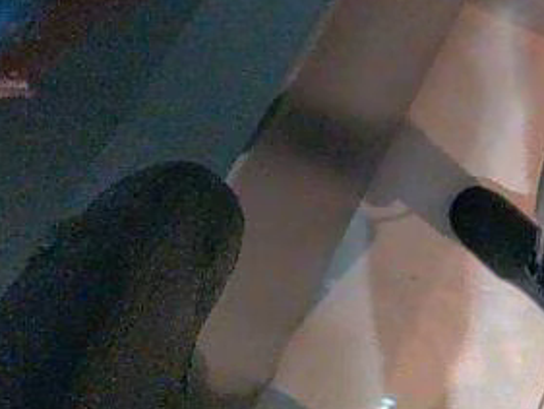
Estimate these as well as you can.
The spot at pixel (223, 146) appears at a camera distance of 24 centimeters.
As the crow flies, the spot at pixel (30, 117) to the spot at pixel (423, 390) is 58 centimeters.
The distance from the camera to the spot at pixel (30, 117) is 25 centimeters.
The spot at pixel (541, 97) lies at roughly 79 centimeters from the camera.
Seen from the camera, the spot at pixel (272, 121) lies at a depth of 25 centimeters.
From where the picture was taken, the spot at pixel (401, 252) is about 77 centimeters away.
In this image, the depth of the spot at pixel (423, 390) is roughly 75 centimeters.
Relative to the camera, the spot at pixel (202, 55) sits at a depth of 25 centimeters.
